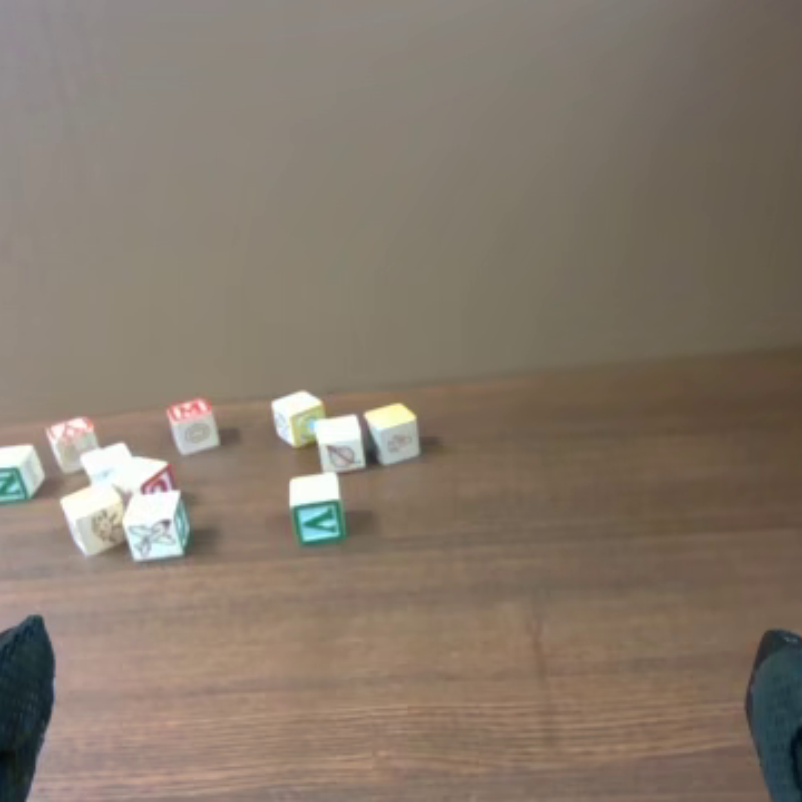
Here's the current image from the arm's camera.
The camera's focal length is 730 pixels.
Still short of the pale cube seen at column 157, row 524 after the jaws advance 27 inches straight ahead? No
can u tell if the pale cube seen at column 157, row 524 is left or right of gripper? Left
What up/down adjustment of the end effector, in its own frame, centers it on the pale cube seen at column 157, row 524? 7.0 inches down
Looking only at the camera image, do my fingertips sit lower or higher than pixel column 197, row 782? Higher
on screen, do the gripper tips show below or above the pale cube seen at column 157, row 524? Below
